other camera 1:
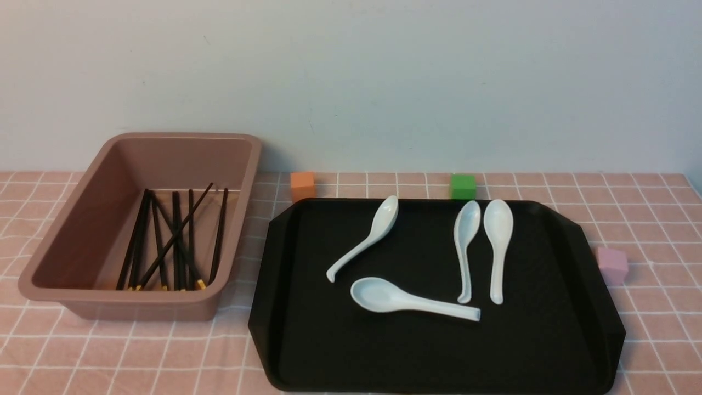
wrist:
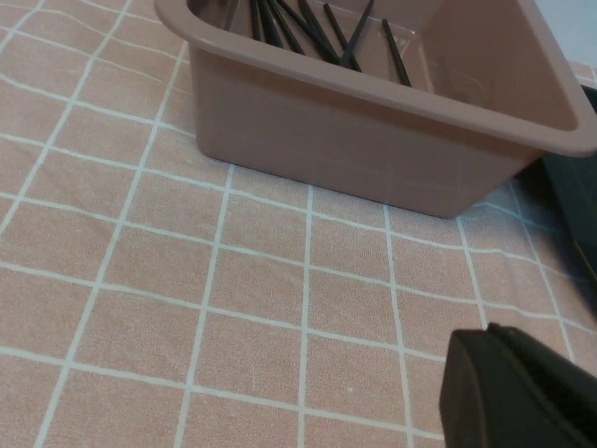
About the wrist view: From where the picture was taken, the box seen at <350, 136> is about twenty-nine centimetres away.
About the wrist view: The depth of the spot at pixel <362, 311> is twenty-eight centimetres.
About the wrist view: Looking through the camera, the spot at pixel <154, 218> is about twenty-eight centimetres away.
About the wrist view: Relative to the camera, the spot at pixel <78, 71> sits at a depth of thirty-four centimetres.
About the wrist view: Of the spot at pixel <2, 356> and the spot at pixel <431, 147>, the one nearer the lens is the spot at pixel <2, 356>.
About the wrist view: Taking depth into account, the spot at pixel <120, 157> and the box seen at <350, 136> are twelve centimetres apart.
